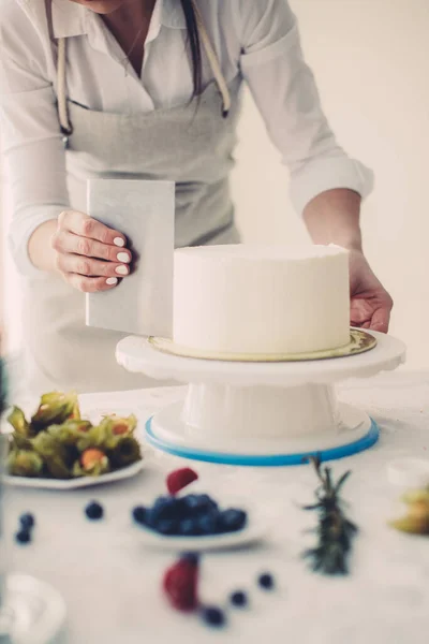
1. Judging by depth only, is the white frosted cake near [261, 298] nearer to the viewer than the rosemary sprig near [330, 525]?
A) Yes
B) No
B
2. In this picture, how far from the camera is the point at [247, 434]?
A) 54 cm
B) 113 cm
B
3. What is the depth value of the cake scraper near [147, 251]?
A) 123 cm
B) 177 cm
A
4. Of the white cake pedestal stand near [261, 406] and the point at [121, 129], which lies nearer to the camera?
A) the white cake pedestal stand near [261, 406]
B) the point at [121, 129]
A
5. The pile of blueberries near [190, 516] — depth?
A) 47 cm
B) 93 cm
B
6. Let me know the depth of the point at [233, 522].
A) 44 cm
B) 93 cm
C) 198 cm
B
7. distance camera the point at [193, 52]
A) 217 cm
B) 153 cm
B
